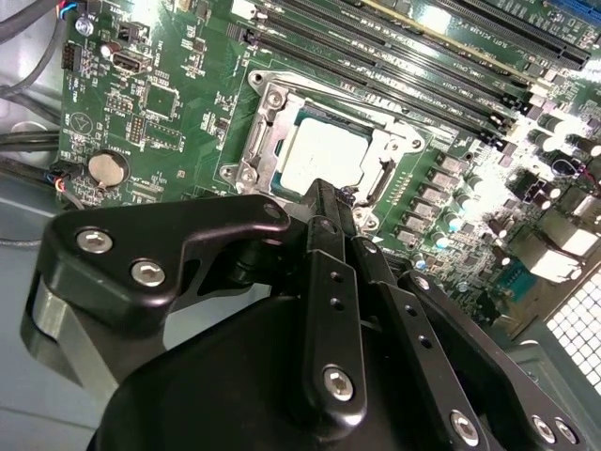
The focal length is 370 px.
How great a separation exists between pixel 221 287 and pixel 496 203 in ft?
0.624

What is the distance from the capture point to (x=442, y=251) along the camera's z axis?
0.244 meters

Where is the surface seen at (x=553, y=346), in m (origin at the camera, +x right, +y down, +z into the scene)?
(0.149, 0.072, 0.215)

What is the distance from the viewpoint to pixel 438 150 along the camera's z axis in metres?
0.211

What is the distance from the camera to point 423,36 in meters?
0.179

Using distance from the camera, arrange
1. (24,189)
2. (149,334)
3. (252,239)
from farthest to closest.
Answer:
(24,189), (252,239), (149,334)

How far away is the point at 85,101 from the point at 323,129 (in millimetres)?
130

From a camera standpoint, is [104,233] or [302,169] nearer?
[104,233]

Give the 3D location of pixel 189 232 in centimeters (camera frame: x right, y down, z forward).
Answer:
(-2.5, 0.2, 8.5)

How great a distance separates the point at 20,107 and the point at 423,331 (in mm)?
253

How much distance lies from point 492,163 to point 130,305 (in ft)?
0.693

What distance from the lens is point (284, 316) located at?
8.2cm

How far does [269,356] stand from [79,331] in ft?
0.114

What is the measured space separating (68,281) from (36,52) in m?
0.199

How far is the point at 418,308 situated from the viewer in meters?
0.097

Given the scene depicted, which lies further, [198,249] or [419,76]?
[419,76]

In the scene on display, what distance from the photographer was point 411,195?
225mm

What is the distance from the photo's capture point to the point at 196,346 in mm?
66

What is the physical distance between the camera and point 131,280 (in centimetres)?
6.6

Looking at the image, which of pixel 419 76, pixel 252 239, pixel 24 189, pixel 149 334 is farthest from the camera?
pixel 24 189

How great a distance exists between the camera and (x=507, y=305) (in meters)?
0.251

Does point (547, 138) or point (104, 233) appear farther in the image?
point (547, 138)

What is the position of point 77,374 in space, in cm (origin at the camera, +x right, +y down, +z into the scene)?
(-4.1, 2.8, 6.9)
